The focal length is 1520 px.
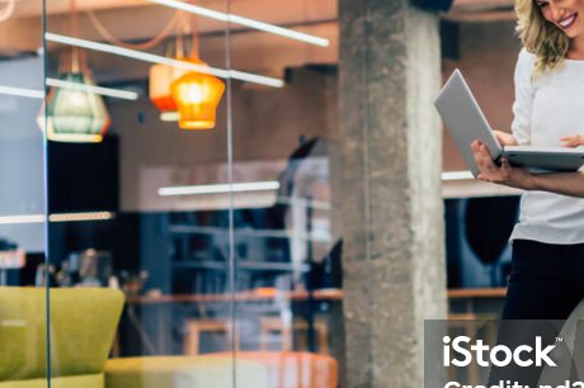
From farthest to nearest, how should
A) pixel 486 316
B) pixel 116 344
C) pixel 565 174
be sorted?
1. pixel 486 316
2. pixel 116 344
3. pixel 565 174

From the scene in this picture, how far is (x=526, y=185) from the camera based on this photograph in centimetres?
335

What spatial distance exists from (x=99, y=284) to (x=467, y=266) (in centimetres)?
269

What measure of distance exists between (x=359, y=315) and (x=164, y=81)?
5.34 feet

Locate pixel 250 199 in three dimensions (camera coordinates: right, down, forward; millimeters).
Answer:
(-205, 29, 7537)

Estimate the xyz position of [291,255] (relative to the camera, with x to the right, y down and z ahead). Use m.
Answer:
(0.00, 0.30, 7.38)

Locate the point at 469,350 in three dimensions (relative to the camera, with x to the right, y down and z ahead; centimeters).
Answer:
(119, 106, 1020)

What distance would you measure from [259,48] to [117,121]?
2.61 metres

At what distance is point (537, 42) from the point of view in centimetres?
375

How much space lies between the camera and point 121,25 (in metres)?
7.12

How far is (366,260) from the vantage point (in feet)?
24.0

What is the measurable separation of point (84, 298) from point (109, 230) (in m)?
7.42

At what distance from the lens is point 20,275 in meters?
6.63

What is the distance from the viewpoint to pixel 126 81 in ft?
28.0

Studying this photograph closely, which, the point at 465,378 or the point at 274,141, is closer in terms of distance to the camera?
the point at 274,141

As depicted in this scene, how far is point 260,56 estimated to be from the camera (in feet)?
23.1

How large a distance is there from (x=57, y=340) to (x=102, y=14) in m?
1.78

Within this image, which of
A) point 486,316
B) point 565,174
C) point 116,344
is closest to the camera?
point 565,174

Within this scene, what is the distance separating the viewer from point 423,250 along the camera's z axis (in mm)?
7260

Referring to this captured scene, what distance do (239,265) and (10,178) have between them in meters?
3.69

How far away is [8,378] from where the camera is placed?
5.51 meters

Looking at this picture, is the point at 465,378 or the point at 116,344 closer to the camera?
the point at 116,344

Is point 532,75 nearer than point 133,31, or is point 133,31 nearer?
point 532,75
